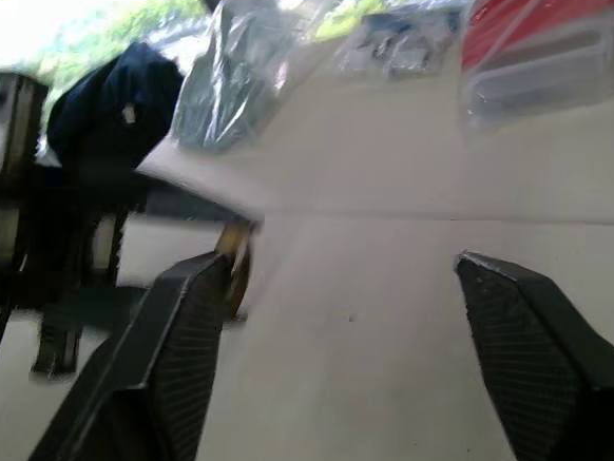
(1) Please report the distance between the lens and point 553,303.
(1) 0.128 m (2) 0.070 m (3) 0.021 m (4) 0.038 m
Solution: (2) 0.070 m
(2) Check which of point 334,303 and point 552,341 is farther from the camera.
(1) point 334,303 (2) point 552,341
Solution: (1) point 334,303
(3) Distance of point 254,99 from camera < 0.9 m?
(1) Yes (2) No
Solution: (1) Yes
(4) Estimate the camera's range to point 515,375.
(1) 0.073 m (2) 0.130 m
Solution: (1) 0.073 m
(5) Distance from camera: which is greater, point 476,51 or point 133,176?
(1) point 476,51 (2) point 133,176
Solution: (1) point 476,51
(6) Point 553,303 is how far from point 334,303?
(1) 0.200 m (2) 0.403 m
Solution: (1) 0.200 m
